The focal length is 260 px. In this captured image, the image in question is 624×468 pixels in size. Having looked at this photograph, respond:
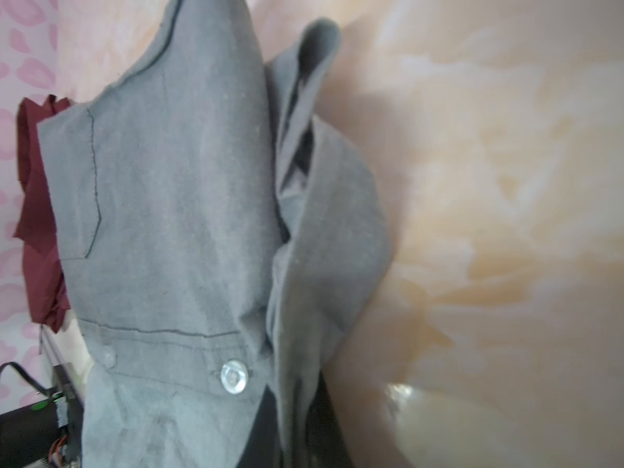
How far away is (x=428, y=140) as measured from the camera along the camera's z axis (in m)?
0.079

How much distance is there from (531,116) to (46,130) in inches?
10.72

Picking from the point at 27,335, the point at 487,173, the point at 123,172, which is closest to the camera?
the point at 487,173

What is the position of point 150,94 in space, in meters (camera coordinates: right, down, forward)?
(-0.074, -0.059, 0.114)

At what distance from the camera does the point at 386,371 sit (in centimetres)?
8.5

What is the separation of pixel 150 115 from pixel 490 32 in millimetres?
129

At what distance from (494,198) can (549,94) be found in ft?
0.078

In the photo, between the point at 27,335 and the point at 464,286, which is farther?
the point at 27,335

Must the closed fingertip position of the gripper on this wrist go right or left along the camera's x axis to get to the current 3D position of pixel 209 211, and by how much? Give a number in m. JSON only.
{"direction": "left", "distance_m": 0.029}

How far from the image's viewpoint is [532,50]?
6.6 cm

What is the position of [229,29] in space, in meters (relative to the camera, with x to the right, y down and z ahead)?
(-0.027, -0.062, 0.083)

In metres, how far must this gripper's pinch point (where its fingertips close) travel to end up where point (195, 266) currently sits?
0.059

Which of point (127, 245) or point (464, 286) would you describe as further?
point (127, 245)

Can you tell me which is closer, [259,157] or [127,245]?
[259,157]

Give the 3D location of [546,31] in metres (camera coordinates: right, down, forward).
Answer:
(0.054, -0.044, 0.065)

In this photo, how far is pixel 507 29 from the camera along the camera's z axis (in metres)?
0.069

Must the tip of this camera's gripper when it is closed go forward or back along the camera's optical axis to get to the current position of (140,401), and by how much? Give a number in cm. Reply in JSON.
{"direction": "forward", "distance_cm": 5.0}

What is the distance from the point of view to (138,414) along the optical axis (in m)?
0.146

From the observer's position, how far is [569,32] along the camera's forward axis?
2.47 inches

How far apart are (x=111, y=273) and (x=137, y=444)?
0.094m

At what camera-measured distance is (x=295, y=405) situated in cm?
7.3

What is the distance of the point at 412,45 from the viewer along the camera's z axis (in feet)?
0.270

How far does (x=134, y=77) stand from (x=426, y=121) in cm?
13.1

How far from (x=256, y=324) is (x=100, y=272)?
0.134 meters

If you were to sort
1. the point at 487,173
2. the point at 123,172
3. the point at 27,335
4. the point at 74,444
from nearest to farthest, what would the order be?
the point at 487,173 < the point at 123,172 < the point at 74,444 < the point at 27,335

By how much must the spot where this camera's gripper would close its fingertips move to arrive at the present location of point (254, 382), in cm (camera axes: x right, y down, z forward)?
(-1.5, 0.3, 0.7)

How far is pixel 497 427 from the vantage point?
6.9 centimetres
